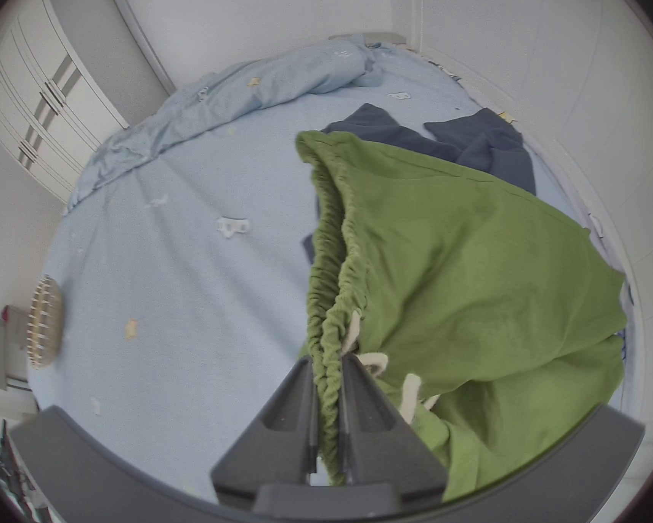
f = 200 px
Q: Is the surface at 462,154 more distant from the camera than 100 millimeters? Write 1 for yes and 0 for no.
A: 1
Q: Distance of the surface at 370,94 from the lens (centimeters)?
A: 34 centimeters
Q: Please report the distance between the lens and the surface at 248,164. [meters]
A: 0.29 meters
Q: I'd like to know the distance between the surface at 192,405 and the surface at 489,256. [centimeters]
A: 33 centimeters
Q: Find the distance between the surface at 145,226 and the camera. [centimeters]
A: 28 centimeters
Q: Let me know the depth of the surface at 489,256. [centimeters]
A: 14 centimeters
